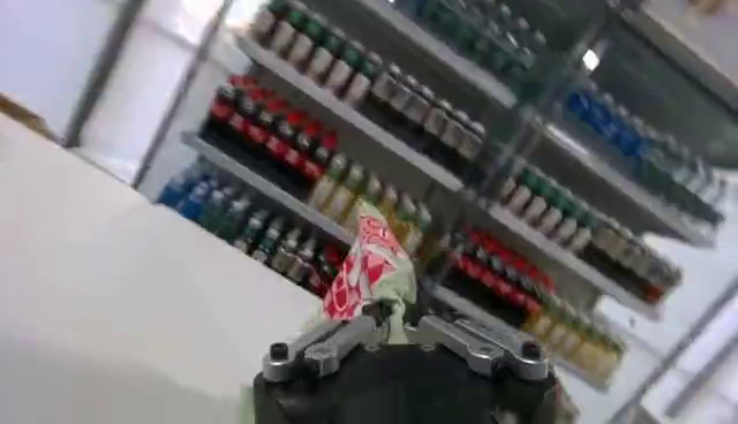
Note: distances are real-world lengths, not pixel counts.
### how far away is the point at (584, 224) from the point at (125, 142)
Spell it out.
Two hundred ten centimetres.

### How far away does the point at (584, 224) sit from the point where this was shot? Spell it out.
One hundred forty-three centimetres.

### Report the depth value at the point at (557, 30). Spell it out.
One hundred thirty centimetres.

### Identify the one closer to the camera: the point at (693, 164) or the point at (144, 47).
The point at (693, 164).

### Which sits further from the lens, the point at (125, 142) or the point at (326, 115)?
The point at (125, 142).

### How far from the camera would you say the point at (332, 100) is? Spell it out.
One hundred twenty-five centimetres.

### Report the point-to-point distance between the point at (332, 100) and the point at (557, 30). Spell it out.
Eighty-one centimetres.

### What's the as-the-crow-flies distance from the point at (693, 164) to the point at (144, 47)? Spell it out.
Two hundred forty centimetres.

